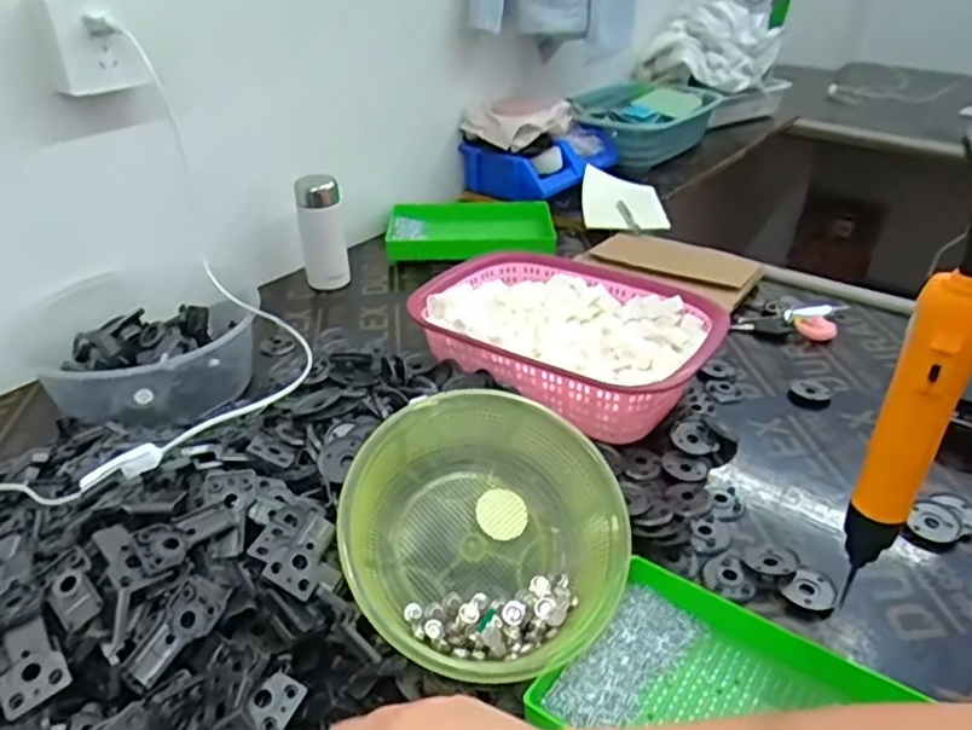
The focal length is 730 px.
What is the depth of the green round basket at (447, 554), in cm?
50.5
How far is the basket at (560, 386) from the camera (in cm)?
77.0
